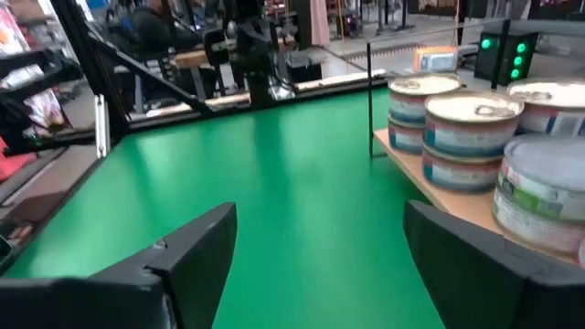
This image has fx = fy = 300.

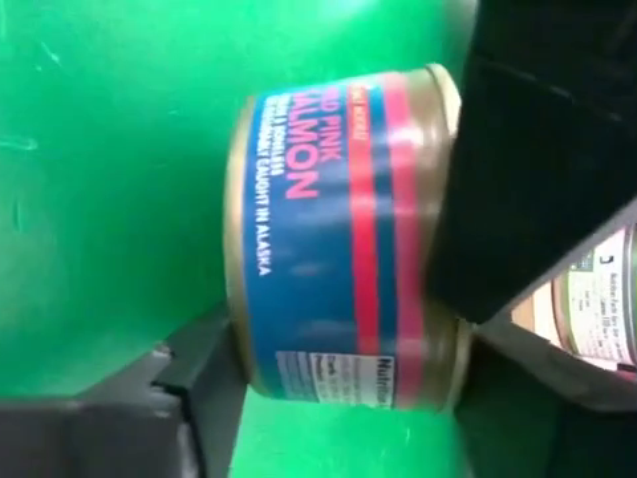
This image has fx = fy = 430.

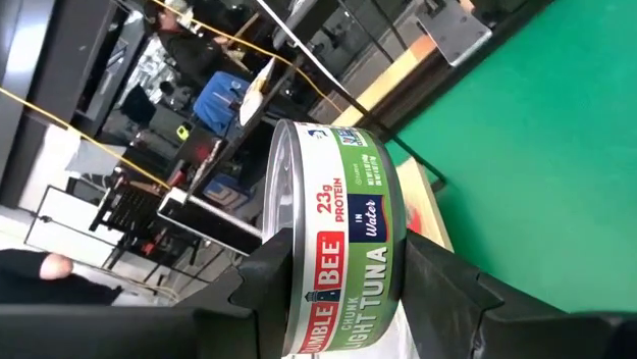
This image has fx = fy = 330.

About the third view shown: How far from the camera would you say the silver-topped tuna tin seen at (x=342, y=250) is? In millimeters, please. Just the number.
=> 90
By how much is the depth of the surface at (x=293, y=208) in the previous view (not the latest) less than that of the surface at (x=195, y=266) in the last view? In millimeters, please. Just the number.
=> 3704
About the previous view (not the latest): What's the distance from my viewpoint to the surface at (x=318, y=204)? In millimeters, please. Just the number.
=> 78
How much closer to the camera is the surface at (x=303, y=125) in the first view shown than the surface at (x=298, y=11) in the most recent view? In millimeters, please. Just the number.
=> 110
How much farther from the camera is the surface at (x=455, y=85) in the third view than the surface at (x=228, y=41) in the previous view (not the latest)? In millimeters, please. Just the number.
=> 241
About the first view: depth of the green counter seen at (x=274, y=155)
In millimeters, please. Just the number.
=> 518
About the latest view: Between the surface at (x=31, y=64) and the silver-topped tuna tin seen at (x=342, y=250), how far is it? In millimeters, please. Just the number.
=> 3885
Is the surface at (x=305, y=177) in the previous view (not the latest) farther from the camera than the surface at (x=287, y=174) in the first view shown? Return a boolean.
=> false
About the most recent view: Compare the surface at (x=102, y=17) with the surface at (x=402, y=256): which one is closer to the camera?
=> surface at (x=402, y=256)
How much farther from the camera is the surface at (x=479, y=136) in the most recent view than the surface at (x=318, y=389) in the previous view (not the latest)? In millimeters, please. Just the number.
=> 221
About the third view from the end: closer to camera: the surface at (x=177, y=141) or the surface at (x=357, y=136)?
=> surface at (x=357, y=136)
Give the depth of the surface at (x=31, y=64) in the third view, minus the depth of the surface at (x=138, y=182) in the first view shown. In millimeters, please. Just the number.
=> 2374
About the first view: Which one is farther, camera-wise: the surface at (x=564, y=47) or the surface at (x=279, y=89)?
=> surface at (x=564, y=47)
